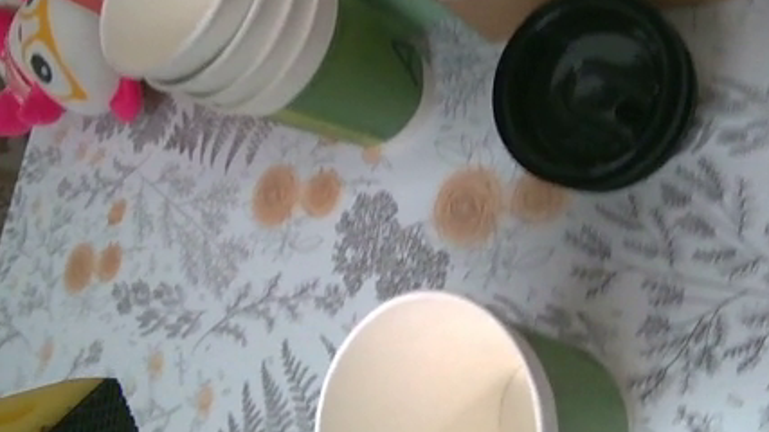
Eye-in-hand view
Operator: Test: the black lid width greater than 53 millimetres? Return a boolean.
Robot: True
Operator: What's the as-the-crow-flies distance from the pink-and-white plush toy at (45, 40) to the black lid at (595, 89) (mm)? Just the number.
Robot: 420
